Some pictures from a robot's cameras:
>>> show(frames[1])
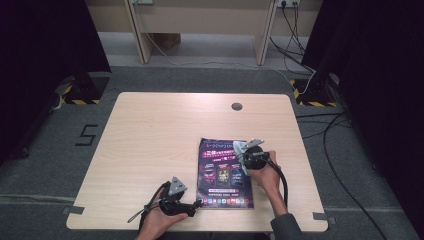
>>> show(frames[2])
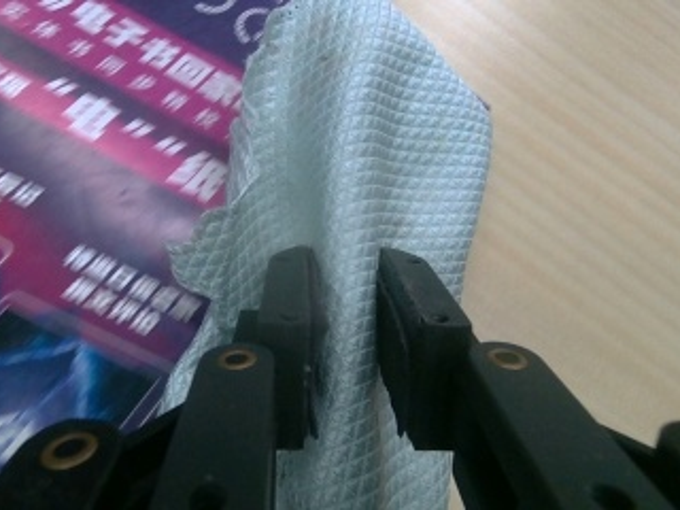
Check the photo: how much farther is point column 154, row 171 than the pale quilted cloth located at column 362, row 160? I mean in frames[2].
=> Approx. 2.1 centimetres
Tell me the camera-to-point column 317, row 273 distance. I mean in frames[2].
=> Approx. 8.7 centimetres
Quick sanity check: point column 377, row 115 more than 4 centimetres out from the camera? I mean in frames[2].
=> Yes
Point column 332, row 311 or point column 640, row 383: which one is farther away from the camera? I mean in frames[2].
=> Point column 640, row 383
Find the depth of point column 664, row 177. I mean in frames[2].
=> Approx. 17.6 centimetres
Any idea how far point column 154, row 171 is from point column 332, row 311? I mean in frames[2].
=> Approx. 6.4 centimetres
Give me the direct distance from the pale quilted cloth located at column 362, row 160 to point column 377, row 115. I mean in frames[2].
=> Approx. 1.3 centimetres
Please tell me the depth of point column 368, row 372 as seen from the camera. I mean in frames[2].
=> Approx. 8.4 centimetres
